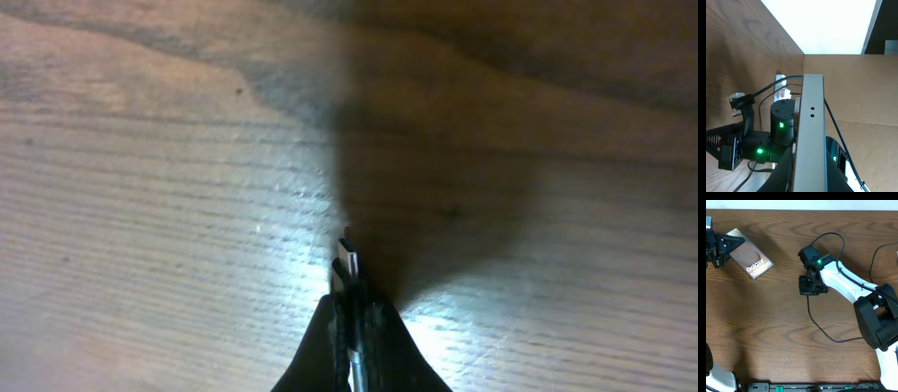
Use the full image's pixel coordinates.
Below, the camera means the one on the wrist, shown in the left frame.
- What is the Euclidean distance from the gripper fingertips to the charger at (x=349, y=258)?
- Approx. 0.8 in
